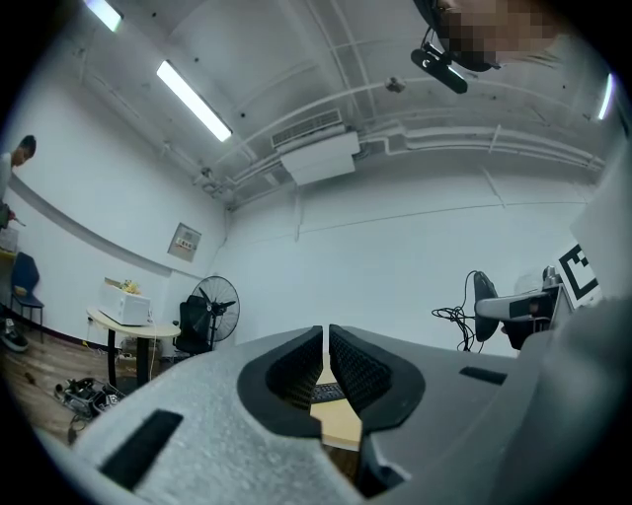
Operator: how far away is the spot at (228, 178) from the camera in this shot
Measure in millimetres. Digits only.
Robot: 2054
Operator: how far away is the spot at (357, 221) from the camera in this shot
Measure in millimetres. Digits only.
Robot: 1660
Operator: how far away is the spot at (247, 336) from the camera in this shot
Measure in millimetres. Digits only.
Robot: 1617
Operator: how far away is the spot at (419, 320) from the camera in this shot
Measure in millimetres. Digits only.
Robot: 1060
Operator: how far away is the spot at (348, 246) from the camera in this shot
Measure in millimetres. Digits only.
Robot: 1587
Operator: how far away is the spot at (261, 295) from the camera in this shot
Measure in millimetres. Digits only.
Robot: 1777
